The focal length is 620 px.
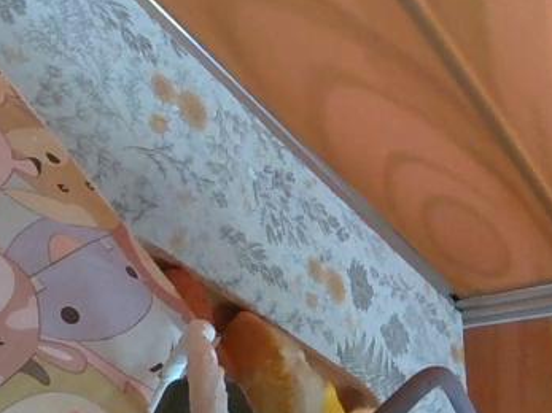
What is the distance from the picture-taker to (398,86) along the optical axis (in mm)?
688

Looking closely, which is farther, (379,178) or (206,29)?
(379,178)

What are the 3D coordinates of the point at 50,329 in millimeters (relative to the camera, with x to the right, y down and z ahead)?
(-75, 41, 199)

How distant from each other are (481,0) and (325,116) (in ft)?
0.682

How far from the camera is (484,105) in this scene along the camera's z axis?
0.703m

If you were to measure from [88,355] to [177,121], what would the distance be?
0.374 meters

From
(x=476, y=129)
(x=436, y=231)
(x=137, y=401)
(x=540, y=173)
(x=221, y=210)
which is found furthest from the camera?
(x=436, y=231)

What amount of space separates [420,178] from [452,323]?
0.260 metres

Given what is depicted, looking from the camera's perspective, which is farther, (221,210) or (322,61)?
(322,61)

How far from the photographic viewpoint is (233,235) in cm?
57.6

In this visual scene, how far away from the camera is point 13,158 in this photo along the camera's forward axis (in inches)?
9.24

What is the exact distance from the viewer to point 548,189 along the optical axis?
0.809 meters

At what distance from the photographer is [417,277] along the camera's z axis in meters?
0.894

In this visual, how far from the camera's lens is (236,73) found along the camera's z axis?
68.0 centimetres

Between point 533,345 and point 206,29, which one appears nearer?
point 206,29

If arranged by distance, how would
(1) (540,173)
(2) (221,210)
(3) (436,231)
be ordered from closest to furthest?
1. (2) (221,210)
2. (1) (540,173)
3. (3) (436,231)

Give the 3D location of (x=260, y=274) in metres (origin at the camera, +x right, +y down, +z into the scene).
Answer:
(-0.016, 0.064, 0.593)

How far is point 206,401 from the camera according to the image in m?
0.082

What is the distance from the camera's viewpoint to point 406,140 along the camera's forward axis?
2.494ft

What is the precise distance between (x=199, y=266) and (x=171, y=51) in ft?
0.671

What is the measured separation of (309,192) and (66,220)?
0.497 metres

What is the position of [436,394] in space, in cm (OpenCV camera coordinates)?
(20.5, 24.3, 84.0)

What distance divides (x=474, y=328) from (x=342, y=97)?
1.679 feet
